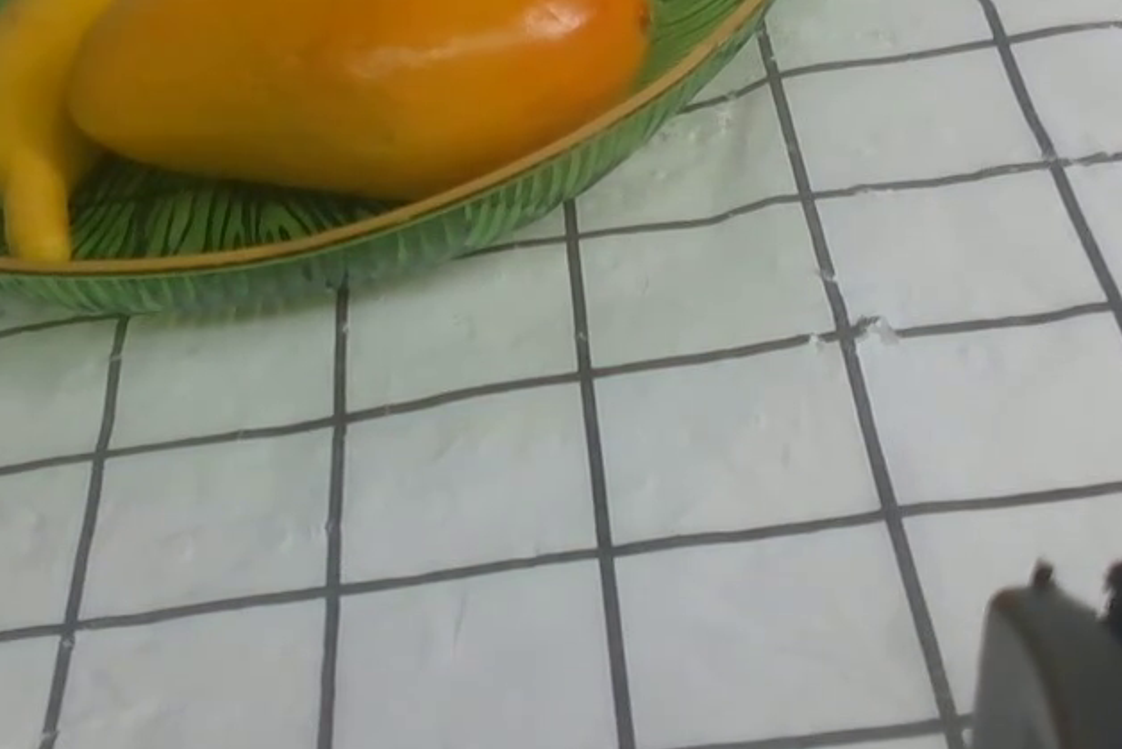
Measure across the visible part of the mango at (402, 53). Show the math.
Actual size ≈ 12.6 cm
Edges: (69, 109), (651, 12)
Size in pixels = sqrt((651 - 69)^2 + (109 - 12)^2) = 590 px
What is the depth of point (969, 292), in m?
0.302
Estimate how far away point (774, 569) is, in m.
0.268
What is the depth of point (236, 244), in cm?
35.4
